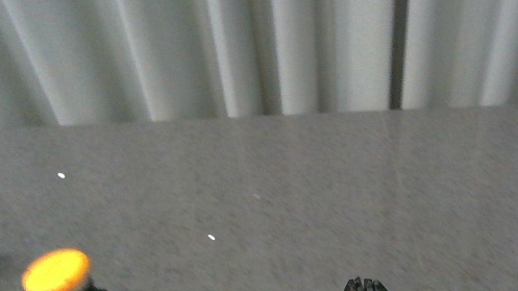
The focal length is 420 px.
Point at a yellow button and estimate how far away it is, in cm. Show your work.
Position in the image: (58, 272)
Edges: (24, 273), (88, 273)
Apparent size = 88 - 24 = 64 px
Physical size: about 4.0 cm
Depth = focal length * physical size / apparent size = 420 * 4.0 / 64 = 26.2 cm
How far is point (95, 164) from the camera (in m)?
0.532
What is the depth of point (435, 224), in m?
0.412
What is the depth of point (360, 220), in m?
0.422
